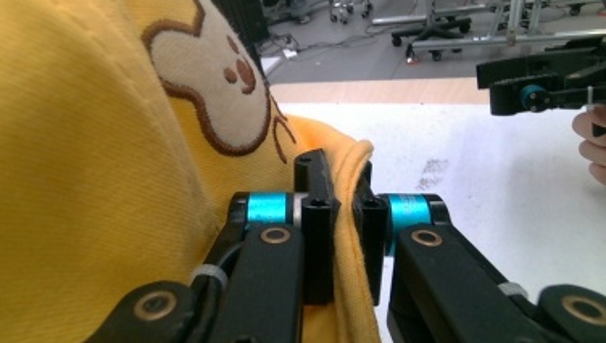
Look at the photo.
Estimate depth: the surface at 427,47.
2013 mm.
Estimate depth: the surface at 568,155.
347 mm.
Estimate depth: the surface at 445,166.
377 mm.
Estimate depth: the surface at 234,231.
81 mm.
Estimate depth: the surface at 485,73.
317 mm.
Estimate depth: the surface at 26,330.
79 mm.
